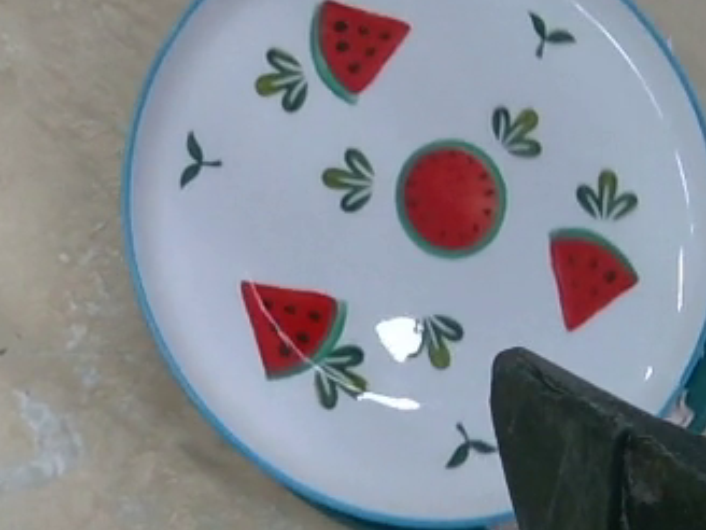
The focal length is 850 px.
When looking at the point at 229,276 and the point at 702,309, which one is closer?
the point at 229,276

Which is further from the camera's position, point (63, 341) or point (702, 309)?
point (702, 309)

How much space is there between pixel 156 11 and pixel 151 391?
0.461ft

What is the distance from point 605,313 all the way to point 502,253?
0.138 feet

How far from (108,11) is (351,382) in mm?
163

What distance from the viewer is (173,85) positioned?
10.51 inches

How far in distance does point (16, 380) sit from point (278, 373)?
0.297 ft

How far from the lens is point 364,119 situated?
29.2 centimetres

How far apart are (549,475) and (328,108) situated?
188 millimetres

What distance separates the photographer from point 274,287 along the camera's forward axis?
10.84 inches

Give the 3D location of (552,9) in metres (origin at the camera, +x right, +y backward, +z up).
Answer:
(0.069, -0.312, 0.090)

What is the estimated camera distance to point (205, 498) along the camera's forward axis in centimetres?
28.3

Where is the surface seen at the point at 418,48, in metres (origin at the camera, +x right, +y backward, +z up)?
(0.022, -0.300, 0.075)

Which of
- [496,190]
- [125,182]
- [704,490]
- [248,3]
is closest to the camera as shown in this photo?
[704,490]

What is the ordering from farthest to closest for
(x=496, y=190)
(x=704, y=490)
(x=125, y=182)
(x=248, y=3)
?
(x=496, y=190) > (x=248, y=3) > (x=125, y=182) > (x=704, y=490)

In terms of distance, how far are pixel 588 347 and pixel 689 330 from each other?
34mm

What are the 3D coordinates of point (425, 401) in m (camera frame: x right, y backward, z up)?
(0.023, -0.285, -0.045)

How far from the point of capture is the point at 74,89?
11.74 inches

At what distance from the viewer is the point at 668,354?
302 millimetres

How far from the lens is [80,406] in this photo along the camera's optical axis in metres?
0.28

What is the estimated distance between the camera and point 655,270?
31.1 cm

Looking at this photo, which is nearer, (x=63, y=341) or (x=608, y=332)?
(x=63, y=341)

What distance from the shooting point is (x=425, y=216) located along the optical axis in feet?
0.96
